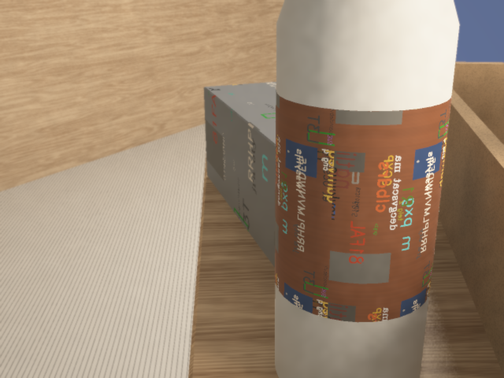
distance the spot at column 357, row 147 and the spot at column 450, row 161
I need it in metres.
0.196
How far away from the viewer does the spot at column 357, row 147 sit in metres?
0.186
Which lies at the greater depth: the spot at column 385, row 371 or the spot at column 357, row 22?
spot at column 385, row 371
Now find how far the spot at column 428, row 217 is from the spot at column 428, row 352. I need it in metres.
0.082
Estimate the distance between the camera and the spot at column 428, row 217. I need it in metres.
0.204
